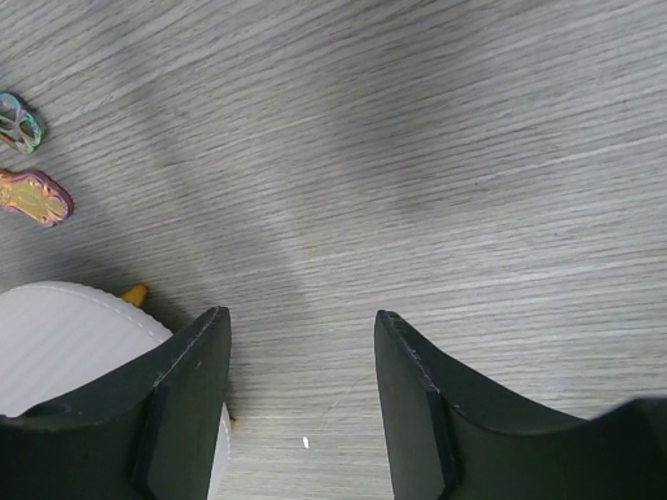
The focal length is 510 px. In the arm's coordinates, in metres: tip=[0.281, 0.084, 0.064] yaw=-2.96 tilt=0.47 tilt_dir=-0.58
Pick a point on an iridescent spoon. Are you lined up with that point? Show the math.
Iridescent spoon: at (0, 117)
Spot straight below the gripper: (349, 237)
Offset right in the image ≈ -0.151 m
Offset up in the image ≈ 0.033 m
Image right, in the arm's axes = (cos(yaw), sin(yaw)) = (cos(-2.96), sin(-2.96)) = (-0.984, -0.181)
Image up, in the arm's axes = (-sin(yaw), cos(yaw)) = (0.181, -0.984)
Move = offset right × image right + offset up × image up = -0.151 × (-0.984, -0.181) + 0.033 × (0.181, -0.984) = (0.155, -0.005) m
Target = tip + move = (0.281, 0.084) + (0.155, -0.005) = (0.436, 0.079) m
Distance to move = √(0.155² + (-0.005)²) = 0.155 m
Lined up (within 0.02 m)? 0.155 ≥ 0.02, so no
